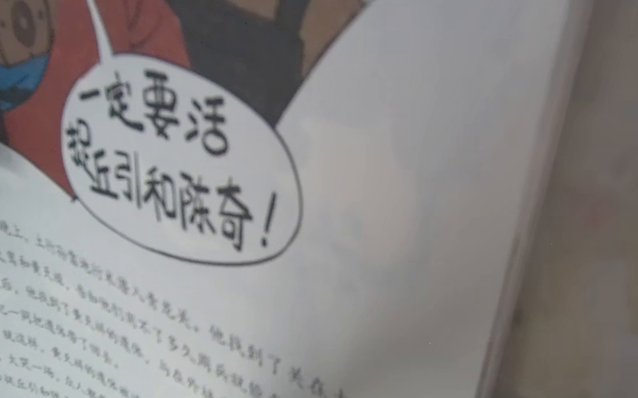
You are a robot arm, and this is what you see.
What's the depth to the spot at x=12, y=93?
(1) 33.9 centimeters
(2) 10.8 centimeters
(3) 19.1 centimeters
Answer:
2
